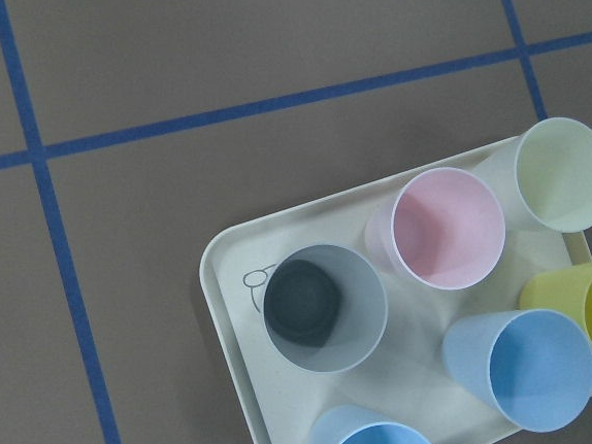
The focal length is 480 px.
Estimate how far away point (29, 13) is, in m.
0.341
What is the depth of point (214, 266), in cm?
35.0
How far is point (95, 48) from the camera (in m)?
0.348
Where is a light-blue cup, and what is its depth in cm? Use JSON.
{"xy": [524, 361], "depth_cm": 35.3}
